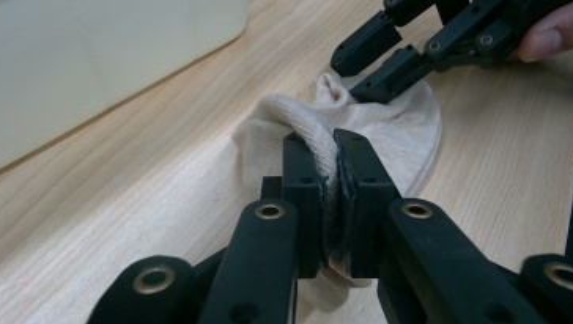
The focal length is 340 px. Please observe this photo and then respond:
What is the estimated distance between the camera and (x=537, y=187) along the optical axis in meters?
0.185

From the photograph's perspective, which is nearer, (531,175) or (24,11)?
(24,11)

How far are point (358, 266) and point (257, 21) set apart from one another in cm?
20.8

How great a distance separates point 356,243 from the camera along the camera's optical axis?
8.1 cm

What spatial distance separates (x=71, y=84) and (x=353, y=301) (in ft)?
0.506

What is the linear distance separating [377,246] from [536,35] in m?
0.147

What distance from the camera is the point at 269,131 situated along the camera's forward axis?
12.7 centimetres

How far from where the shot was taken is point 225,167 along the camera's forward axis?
171mm

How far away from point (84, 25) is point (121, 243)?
9.0 centimetres

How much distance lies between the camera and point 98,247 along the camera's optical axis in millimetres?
143

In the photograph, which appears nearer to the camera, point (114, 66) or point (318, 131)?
point (318, 131)

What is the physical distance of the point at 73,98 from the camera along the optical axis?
159mm

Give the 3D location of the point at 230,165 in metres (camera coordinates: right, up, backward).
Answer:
(-0.028, -0.002, -0.173)

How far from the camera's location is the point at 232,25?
214 mm

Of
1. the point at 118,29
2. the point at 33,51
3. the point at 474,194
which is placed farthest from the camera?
the point at 474,194

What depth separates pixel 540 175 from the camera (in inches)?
7.50

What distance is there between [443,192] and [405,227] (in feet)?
0.410

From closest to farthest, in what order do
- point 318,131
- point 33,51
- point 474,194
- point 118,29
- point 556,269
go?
point 556,269 → point 318,131 → point 33,51 → point 118,29 → point 474,194

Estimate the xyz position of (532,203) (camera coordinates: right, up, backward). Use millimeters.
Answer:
(133, -23, -178)

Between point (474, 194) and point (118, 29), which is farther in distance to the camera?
point (474, 194)

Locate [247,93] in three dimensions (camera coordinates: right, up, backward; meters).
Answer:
(-0.022, 0.040, -0.202)

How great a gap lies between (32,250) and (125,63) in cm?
9.2

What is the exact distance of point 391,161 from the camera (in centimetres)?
16.9
